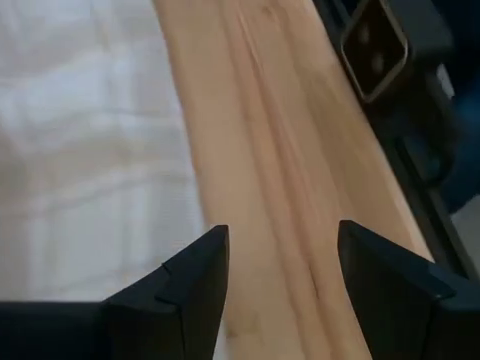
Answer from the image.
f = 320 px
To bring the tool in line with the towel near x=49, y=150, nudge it left.
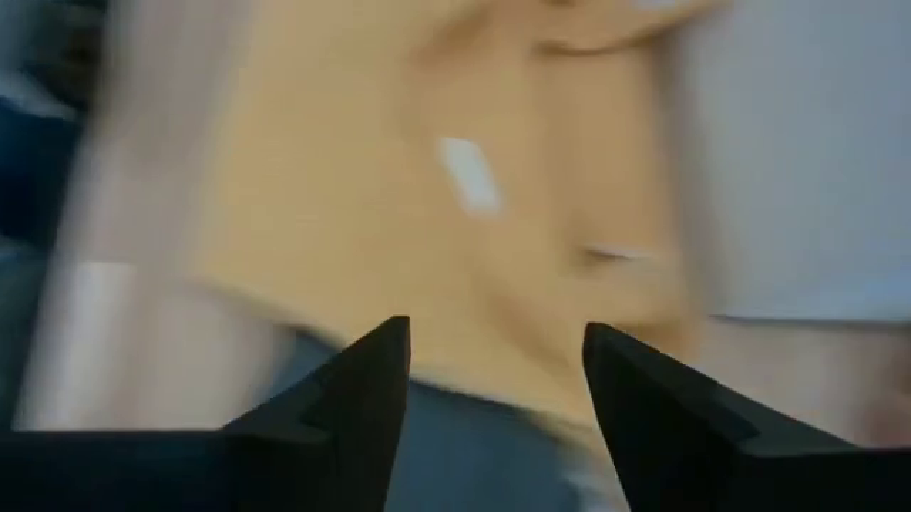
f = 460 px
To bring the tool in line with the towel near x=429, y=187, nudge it left.
